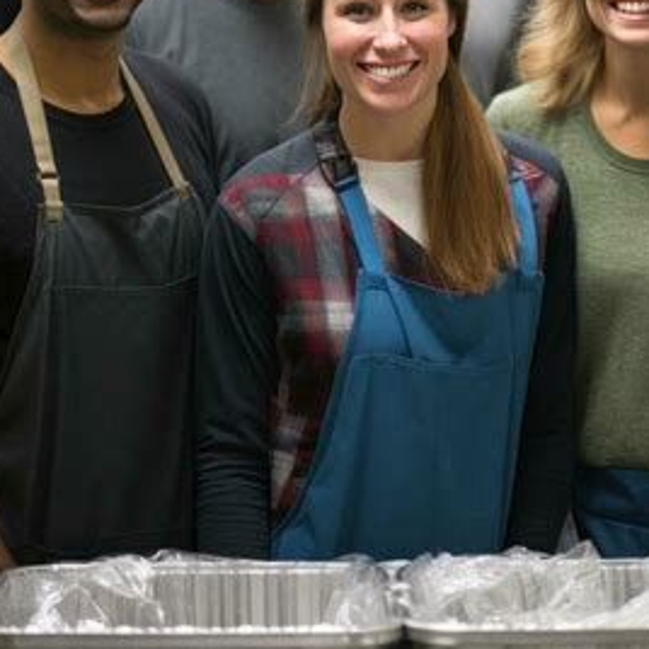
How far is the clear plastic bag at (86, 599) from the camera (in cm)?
215.0
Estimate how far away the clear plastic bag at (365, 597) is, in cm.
209.0
